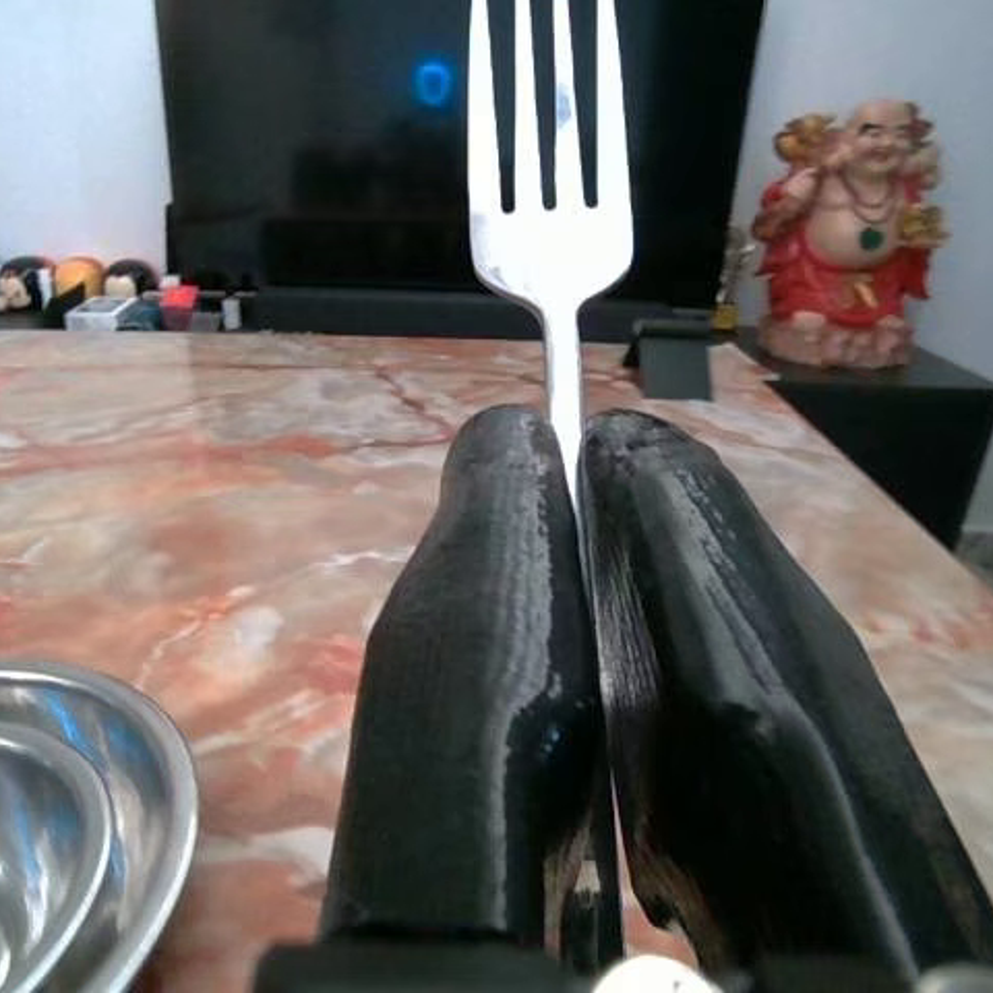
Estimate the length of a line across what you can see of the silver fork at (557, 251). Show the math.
True span ~ 2.2 cm
Edge pixels: (473, 255), (632, 248)
Span in the image = sqrt((632 - 473)**2 + (255 - 248)**2) = 159 px
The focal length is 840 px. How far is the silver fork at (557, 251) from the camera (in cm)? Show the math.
Distance from the camera = focal length * true span / span in the image = 840 * 2.2 / 159 = 11.6 cm
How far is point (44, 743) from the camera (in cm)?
26.5
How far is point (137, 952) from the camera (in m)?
0.195
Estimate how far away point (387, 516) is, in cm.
51.3
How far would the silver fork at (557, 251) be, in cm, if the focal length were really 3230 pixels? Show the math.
Distance from the camera = focal length * true span / span in the image = 3230 * 2.2 / 159 = 44.7 cm
